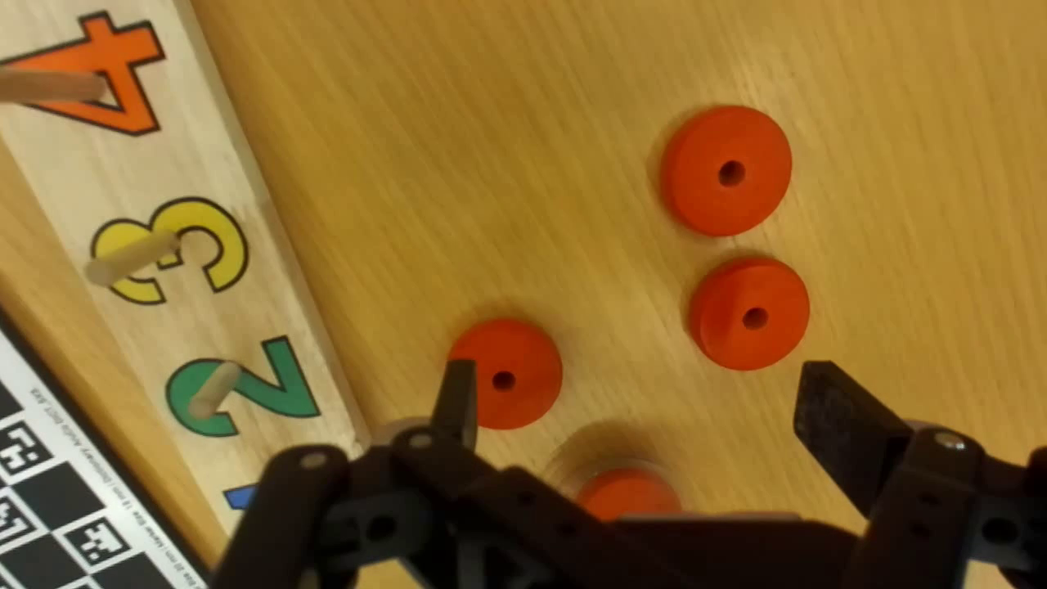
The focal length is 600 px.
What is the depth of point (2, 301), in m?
0.17
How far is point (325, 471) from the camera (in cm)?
10.4
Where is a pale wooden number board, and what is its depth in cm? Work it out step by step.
Location: (190, 168)
Endpoints: (86, 278), (271, 201)
Span in pixels = √((271 - 86)² + (278 - 201)²) = 200 px
True span ≈ 4.8 cm
Depth = focal length · true span / span in pixels = 600 · 4.8 / 200 = 14.4 cm
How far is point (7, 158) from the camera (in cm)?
16.0
